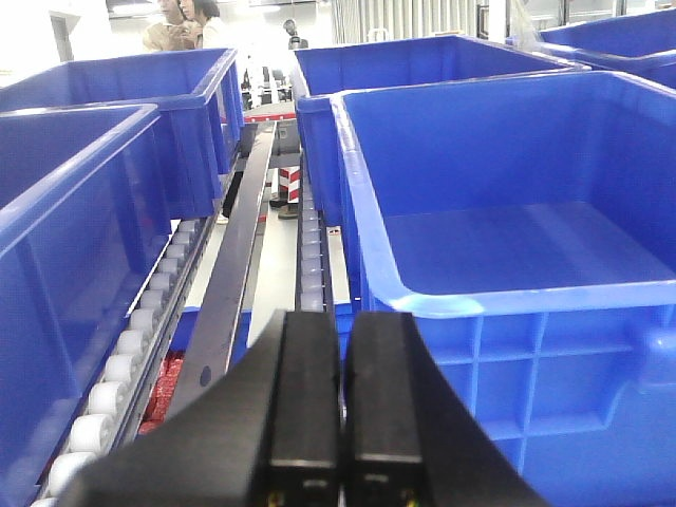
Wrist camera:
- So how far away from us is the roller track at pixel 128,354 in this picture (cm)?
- about 46.7 centimeters
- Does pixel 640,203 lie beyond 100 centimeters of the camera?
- no
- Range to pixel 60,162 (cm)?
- about 61.1 centimeters
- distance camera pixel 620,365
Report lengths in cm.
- about 23.1 centimeters
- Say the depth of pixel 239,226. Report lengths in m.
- about 0.663 meters
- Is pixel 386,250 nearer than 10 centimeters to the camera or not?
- no
